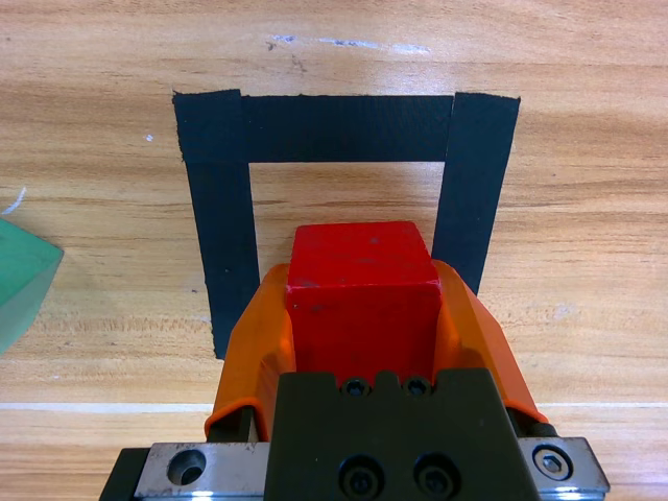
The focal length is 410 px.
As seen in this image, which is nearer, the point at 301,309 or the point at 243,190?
the point at 301,309

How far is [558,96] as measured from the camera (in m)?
0.121

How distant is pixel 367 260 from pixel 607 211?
0.291ft

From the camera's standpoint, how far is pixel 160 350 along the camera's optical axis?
167 millimetres

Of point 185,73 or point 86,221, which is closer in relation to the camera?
point 185,73

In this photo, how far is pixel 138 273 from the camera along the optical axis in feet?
0.489

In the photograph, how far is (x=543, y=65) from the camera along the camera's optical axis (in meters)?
0.117

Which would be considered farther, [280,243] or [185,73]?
[280,243]

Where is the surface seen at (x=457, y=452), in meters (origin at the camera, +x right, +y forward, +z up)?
(0.020, 0.065, -0.032)

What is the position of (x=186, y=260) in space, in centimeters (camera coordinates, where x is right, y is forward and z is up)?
(-5.2, 14.7, -0.2)

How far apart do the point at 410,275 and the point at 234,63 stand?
77 millimetres

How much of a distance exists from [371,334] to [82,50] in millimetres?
113

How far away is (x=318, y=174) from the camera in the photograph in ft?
0.433

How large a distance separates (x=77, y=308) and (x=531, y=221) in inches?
6.70

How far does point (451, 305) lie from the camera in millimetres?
111

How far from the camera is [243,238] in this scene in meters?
0.143

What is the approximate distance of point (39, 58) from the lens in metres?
0.115

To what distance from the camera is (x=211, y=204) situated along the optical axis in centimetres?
13.6

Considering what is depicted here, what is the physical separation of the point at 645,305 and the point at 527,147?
8.7 centimetres

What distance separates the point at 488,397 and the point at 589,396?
0.144m

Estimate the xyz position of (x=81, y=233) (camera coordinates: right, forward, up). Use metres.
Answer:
(-0.087, 0.141, 0.007)
